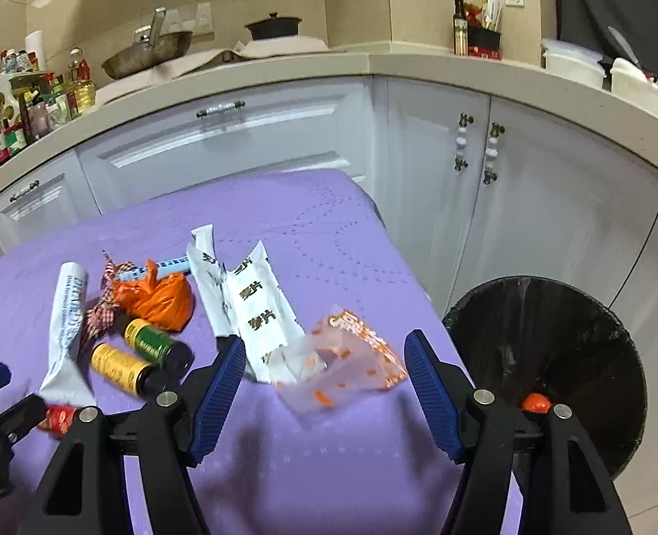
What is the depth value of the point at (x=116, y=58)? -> It's roughly 51.7 centimetres from the lens.
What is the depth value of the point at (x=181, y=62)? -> It's roughly 55.3 centimetres from the lens.
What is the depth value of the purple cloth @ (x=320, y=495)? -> It's roughly 10.5 centimetres from the lens.
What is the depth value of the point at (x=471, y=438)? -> It's roughly 6.2 centimetres from the lens.
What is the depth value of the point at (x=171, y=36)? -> It's roughly 54.8 centimetres from the lens.
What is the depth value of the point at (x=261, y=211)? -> It's roughly 30.5 centimetres from the lens.
